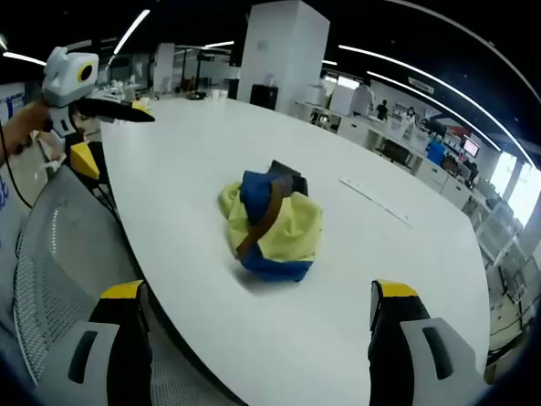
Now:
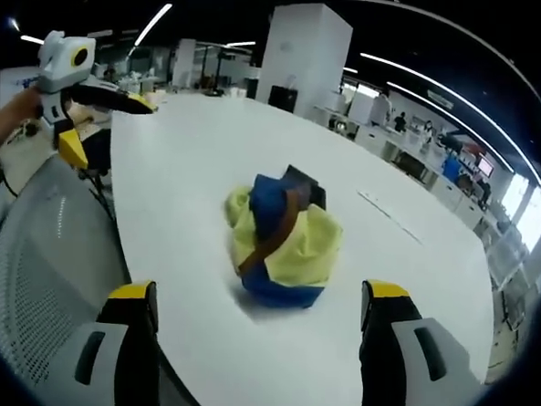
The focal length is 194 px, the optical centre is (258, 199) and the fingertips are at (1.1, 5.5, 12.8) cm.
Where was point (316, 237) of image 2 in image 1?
[300, 219]
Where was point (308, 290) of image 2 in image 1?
[299, 264]
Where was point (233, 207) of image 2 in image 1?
[225, 201]
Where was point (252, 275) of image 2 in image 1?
[248, 255]
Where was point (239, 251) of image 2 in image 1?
[235, 237]
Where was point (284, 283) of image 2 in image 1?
[276, 259]
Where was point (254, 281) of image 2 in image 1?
[250, 260]
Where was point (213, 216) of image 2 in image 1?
[209, 210]
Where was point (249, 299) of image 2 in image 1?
[247, 276]
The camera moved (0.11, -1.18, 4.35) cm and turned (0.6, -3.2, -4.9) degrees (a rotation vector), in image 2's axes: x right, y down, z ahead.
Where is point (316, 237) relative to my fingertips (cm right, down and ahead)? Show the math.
Same point in image 1: (300, 219)
Lens distortion: too large to triangulate
Depth ≈ 26.0 cm
Right of the camera ≈ 8.0 cm
Down from the camera ≈ 5.3 cm
From the fingertips = (right, down, depth) - fingertips = (8.0, 5.3, 26.0) - (1.1, 5.5, 12.8) = (6.9, -0.2, 13.2) cm
Between the fingers? no
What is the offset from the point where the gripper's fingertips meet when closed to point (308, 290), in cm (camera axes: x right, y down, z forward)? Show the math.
Same point in image 1: (299, 264)
Lens distortion: too large to triangulate
Depth ≈ 21.8 cm
Right of the camera ≈ 6.2 cm
Down from the camera ≈ 11.4 cm
From the fingertips = (right, down, depth) - fingertips = (6.2, 11.4, 21.8) - (1.1, 5.5, 12.8) = (5.1, 5.9, 9.0) cm
Between the fingers? no
